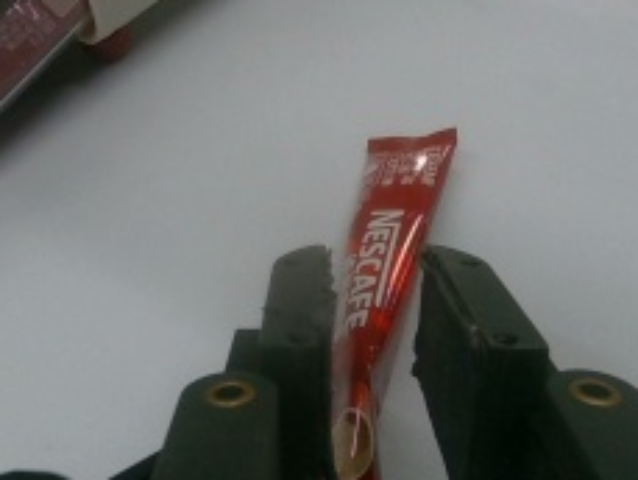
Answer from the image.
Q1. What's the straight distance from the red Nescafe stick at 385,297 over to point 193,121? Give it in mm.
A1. 100

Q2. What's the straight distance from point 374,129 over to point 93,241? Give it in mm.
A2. 90

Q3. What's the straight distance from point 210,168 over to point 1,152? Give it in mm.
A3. 66

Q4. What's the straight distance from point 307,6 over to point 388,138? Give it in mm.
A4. 89

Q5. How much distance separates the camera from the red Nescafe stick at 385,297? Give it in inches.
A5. 5.0

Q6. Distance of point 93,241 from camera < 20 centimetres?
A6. Yes

